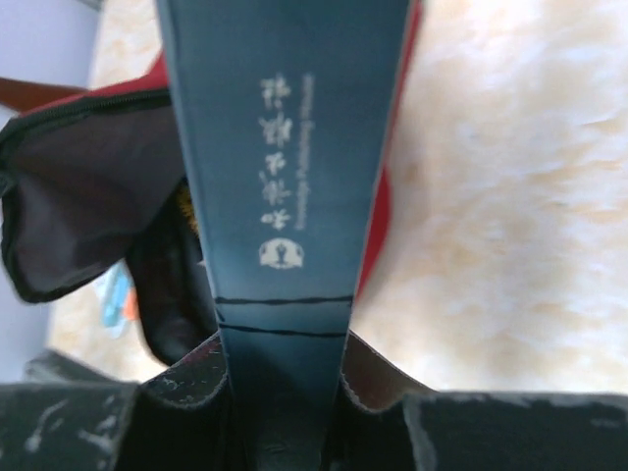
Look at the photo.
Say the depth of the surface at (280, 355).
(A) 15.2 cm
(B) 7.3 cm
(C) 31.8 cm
B
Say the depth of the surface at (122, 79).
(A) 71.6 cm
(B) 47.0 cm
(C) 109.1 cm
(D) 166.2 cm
A
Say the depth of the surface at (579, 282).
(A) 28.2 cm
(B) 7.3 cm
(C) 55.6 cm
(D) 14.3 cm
A
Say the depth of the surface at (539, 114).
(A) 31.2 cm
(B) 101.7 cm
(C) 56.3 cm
A
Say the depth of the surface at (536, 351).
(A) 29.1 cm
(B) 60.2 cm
A
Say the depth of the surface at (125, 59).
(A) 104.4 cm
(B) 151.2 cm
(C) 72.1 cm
C
